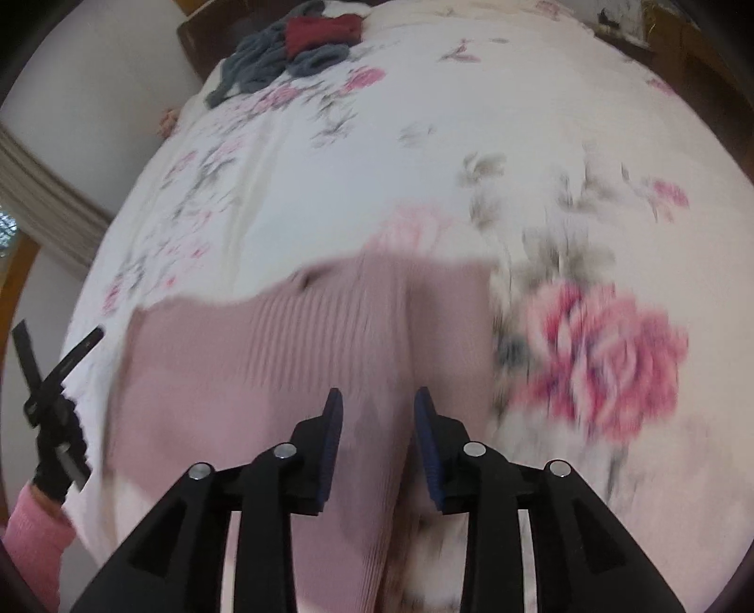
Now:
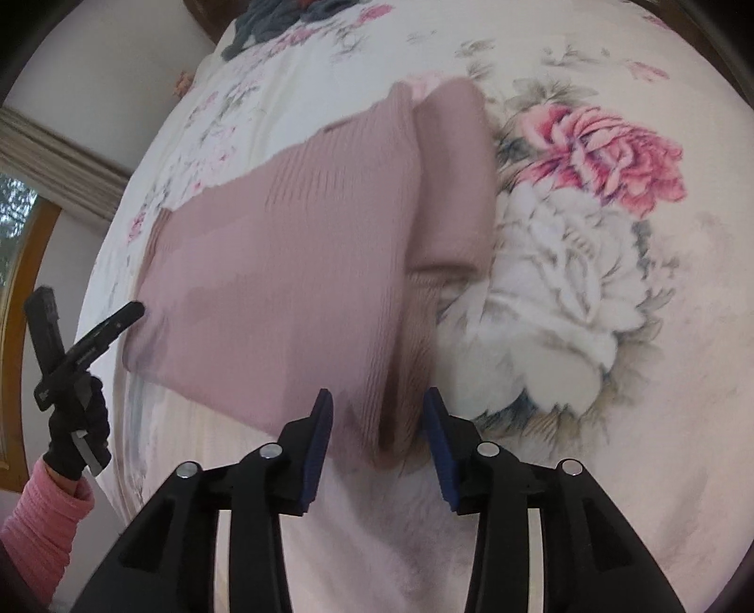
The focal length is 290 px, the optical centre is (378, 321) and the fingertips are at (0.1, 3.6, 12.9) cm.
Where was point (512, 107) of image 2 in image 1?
[519, 280]
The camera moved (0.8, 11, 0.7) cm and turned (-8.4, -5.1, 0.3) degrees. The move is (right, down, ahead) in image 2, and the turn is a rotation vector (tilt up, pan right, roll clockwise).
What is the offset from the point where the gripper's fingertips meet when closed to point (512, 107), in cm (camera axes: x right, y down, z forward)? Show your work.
In image 1: (519, 280)
Lens distortion: too large to triangulate
Estimated depth ≈ 15.8 cm
Right of the camera ≈ 10.3 cm
Down from the camera ≈ -16.4 cm
Offset = (right, down, depth) − fingertips = (10.3, -16.4, 15.8) − (0.1, 3.6, 12.9) = (10.2, -20.0, 2.9) cm
Between the fingers? no
